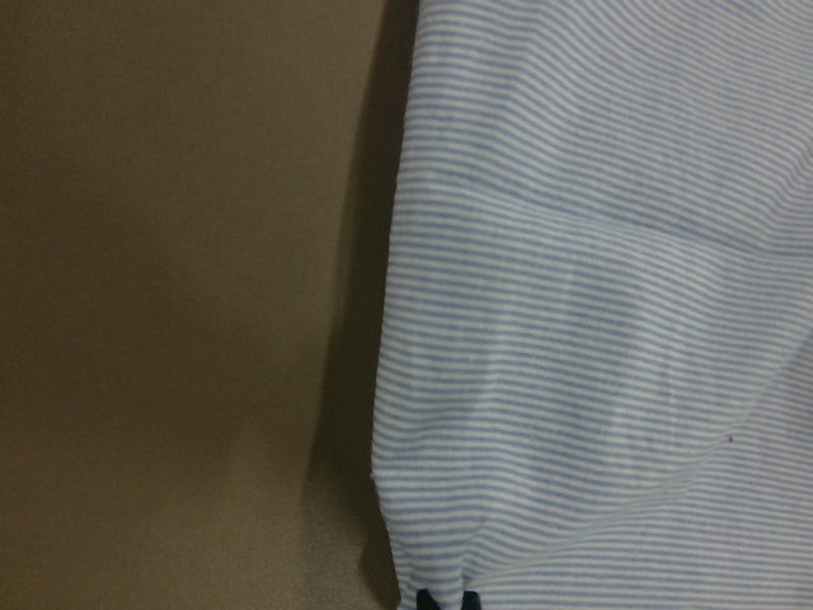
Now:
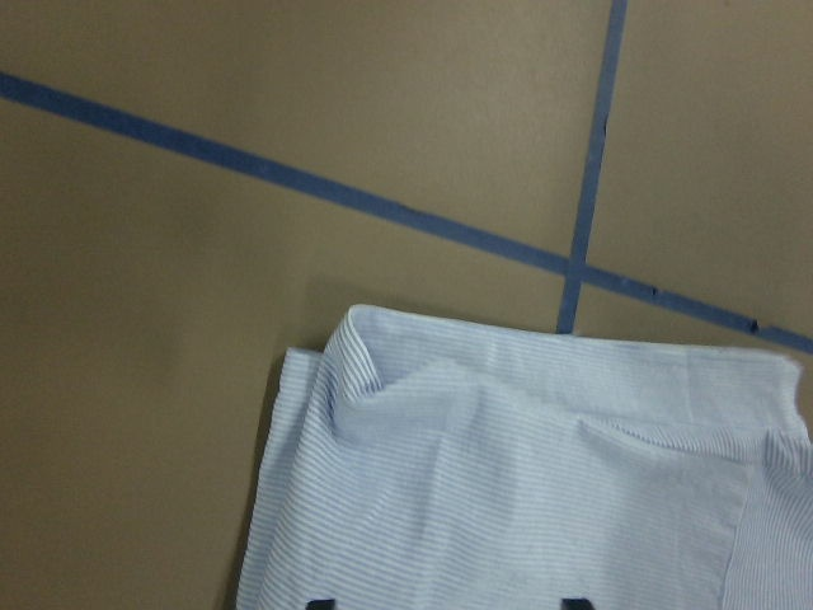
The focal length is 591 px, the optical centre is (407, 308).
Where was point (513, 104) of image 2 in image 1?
out of view
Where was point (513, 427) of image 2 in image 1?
out of view
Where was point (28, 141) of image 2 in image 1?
out of view
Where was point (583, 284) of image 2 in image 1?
out of view
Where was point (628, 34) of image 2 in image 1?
out of view
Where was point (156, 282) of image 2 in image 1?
out of view
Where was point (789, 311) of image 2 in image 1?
out of view
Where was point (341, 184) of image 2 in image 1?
out of view
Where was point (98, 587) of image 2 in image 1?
out of view
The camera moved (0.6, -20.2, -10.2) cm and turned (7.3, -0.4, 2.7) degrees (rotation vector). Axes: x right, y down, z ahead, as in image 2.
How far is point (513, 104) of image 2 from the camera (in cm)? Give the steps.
Match in image 1: out of view, so can't triangulate
Estimated depth ≈ 29.9 cm
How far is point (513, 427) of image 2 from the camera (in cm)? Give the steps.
Match in image 1: out of view, so can't triangulate
Estimated depth ≈ 27.7 cm
